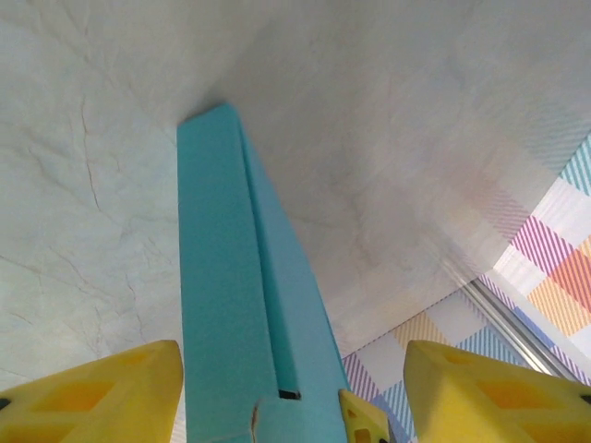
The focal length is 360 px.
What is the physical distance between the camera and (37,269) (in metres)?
0.187

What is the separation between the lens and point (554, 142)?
0.409 metres

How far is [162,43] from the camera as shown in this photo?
0.458 feet

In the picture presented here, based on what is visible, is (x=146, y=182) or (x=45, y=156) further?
(x=146, y=182)

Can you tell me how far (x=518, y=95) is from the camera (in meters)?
0.296

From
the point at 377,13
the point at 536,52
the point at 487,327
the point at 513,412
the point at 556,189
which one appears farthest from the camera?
the point at 487,327

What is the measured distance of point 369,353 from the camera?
737mm

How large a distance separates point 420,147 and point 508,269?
0.530m

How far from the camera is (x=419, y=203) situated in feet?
1.153

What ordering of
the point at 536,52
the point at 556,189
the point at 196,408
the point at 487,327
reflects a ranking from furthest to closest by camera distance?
the point at 487,327, the point at 556,189, the point at 536,52, the point at 196,408

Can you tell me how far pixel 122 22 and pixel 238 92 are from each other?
0.056 meters

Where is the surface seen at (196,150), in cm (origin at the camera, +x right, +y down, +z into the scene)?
(-4.0, -3.1, 15.5)

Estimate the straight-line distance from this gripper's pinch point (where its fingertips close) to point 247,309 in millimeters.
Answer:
26

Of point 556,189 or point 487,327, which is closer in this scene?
point 556,189

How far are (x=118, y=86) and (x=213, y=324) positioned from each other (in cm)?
10.1

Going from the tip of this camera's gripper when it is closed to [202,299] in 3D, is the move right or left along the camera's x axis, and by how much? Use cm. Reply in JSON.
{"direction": "left", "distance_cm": 3.0}

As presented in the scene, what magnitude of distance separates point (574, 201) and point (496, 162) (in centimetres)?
22.8

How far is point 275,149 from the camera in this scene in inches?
8.20

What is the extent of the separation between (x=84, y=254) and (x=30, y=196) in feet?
0.156

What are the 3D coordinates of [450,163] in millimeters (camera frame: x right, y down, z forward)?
(143, -53, 324)

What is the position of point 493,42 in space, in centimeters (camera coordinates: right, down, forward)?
(13.3, -11.7, 23.4)

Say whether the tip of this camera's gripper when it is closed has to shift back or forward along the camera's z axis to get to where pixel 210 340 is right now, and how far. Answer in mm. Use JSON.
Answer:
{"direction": "forward", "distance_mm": 19}

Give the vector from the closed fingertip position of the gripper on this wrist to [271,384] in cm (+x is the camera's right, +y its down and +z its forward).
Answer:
(-0.6, 1.0, 0.7)

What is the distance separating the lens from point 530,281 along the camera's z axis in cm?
64.6

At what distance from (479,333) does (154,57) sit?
0.801m

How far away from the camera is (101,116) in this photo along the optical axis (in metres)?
0.148

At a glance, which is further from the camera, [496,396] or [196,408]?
[196,408]
